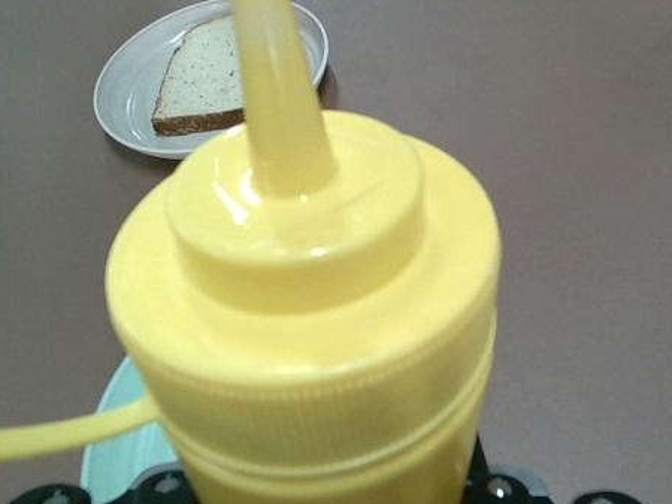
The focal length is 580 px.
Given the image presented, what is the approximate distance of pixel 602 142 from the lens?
1.286 ft

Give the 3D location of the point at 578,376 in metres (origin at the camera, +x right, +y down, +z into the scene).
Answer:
(0.133, 0.068, 0.307)

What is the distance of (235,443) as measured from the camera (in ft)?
0.251

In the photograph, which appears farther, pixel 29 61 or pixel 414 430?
pixel 29 61

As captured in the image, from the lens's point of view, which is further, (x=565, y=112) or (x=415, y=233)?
(x=565, y=112)

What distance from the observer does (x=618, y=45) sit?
0.442 metres

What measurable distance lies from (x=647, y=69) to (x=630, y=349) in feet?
0.788

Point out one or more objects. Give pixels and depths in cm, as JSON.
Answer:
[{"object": "upright yellow squeeze bottle", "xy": [314, 313], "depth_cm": 7.0}]

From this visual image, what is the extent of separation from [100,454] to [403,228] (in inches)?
11.93

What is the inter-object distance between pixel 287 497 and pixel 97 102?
46.8cm

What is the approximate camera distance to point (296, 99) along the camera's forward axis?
0.072 m

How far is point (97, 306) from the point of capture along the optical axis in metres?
0.403

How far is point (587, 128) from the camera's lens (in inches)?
15.81

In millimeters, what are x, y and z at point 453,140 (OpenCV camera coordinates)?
(87, -83, 420)

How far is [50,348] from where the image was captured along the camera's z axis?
0.391 metres

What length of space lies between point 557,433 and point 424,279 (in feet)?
0.856

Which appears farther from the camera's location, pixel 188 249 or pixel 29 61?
pixel 29 61

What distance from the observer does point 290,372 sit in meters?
0.067
